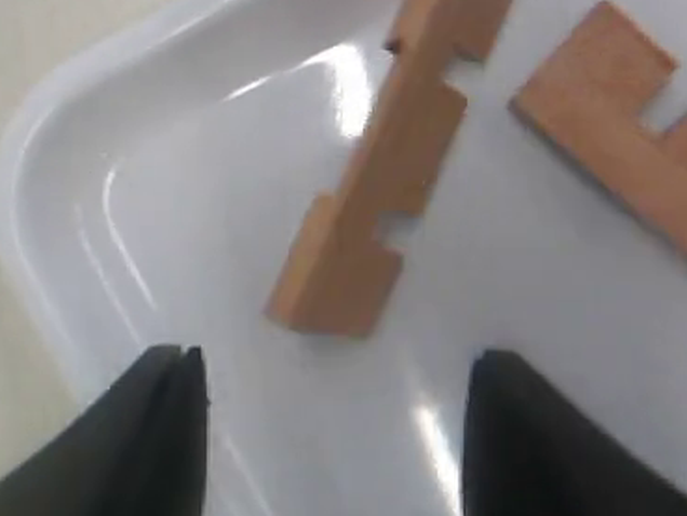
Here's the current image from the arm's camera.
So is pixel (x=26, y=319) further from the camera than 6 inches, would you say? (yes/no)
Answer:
yes
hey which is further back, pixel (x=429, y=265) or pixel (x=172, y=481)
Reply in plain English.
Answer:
Pixel (x=429, y=265) is more distant.
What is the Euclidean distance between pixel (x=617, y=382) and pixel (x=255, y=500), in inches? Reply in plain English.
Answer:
Roughly 2.9 inches.
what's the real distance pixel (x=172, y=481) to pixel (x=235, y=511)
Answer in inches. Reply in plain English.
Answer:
It comes to 3.6 inches.
